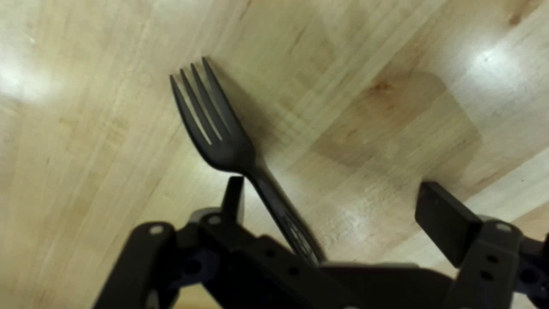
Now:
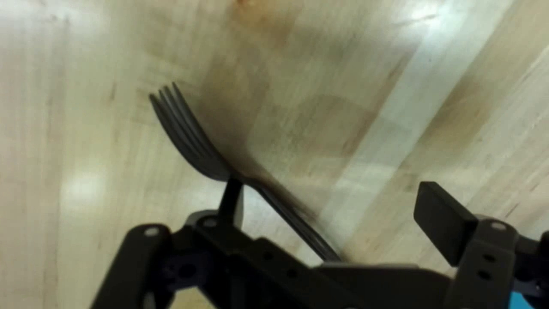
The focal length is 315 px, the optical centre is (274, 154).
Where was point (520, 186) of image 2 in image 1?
out of view
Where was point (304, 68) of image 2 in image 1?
[410, 153]
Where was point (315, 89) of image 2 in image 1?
[412, 171]
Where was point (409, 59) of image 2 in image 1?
[507, 174]
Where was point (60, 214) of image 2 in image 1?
[152, 196]
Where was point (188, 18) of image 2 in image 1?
[331, 88]
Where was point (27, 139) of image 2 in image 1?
[155, 135]
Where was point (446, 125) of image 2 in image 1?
hidden
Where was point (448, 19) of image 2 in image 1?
out of view
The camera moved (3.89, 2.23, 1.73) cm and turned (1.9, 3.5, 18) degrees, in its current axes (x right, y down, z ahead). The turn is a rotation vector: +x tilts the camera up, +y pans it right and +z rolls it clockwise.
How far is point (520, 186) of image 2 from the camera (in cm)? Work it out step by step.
In image 1: out of view, so can't triangulate
Depth ~ 17.9 cm
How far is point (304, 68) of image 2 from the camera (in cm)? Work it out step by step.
In image 1: (410, 153)
Lens distortion: small
With the camera's turn undone = (410, 153) rotated by (-1.9, -3.5, -18) degrees = (383, 125)
Parallax in x = 383 - 304 = 79 px
Pixels from centre = 383 - 274 = 109 px
Depth = (focal length * move right - pixels from centre * move ahead) / parallax = (315 * 3.89 - 109 * 1.73) / 79 = (1225.35 - 188.57) / 79 = 1036.78 / 79 = 13.1 cm
